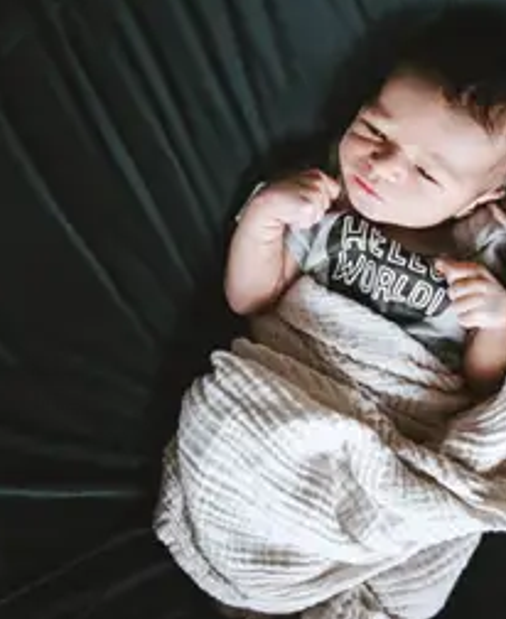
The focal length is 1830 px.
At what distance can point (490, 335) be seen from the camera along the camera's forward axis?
48.7 inches

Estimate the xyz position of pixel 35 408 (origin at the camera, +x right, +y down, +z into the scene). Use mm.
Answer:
(-140, 64, 1190)

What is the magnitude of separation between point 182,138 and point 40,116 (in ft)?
0.35

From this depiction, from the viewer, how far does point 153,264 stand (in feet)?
4.09

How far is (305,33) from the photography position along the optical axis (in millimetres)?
1247

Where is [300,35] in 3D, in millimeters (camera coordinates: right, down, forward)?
(33, -184, 1247)

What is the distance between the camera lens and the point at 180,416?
124 centimetres

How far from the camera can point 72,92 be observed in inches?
46.7

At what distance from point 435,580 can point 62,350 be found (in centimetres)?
31

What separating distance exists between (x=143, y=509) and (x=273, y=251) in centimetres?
20

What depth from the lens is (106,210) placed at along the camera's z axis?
122 centimetres

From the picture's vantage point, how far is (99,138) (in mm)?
1206

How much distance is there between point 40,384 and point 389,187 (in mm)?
258

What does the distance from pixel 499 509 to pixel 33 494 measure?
30 centimetres

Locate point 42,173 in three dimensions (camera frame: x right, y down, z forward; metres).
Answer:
(-0.13, -0.09, 1.18)

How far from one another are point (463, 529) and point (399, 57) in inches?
12.6

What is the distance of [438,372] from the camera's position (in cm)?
126

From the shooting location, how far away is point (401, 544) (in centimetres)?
121
